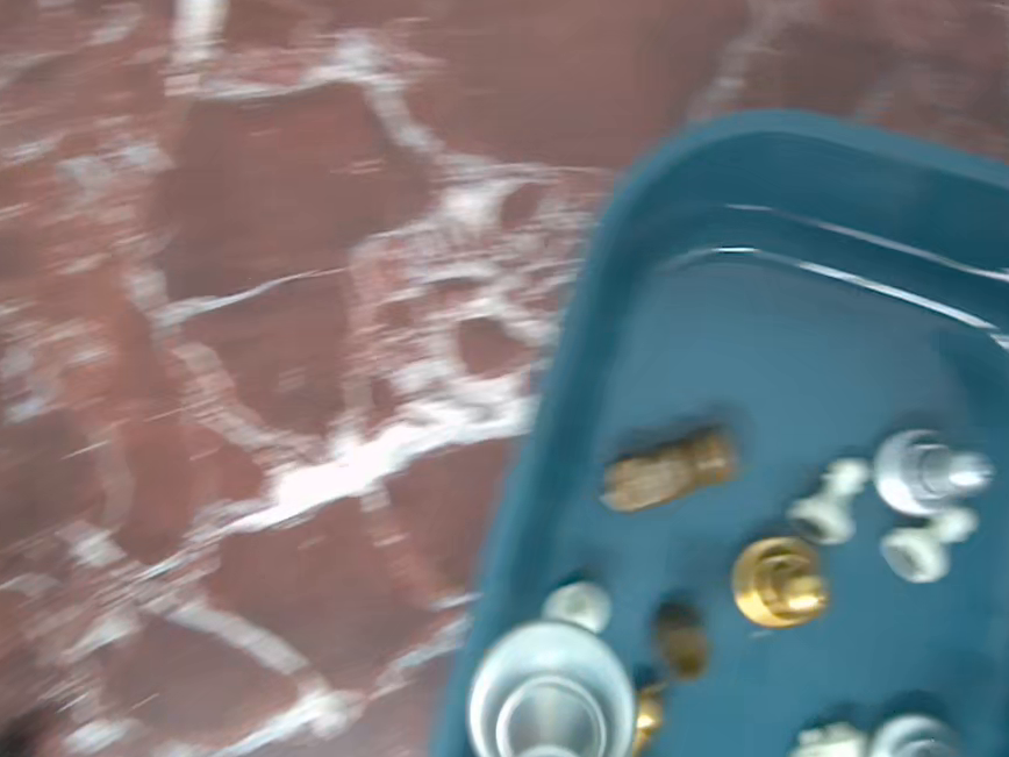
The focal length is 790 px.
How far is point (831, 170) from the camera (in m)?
0.206
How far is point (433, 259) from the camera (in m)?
0.266
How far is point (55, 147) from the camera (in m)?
0.279
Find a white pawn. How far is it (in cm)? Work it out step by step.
Location: (825, 512)
Endpoints: (806, 536), (869, 469)
Size in pixels = sqrt((869 - 806)**2 + (536 - 469)**2) = 92 px
Physical size ~ 2.8 cm
Distance = focal length * physical size / size in pixels = 790 * 2.8 / 92 = 24.0 cm
